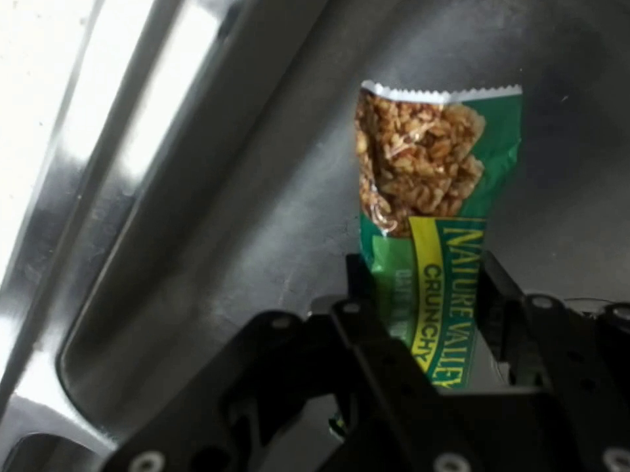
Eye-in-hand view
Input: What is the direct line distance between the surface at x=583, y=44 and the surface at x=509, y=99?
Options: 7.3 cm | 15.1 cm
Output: 15.1 cm
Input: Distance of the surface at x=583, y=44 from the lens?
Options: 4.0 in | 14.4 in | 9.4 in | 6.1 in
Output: 9.4 in
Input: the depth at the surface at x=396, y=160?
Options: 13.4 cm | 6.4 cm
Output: 13.4 cm
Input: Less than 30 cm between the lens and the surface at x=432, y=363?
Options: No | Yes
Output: Yes
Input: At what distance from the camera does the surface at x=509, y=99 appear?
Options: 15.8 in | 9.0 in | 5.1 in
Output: 5.1 in
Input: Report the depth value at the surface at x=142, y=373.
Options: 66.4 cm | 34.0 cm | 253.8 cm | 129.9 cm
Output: 34.0 cm
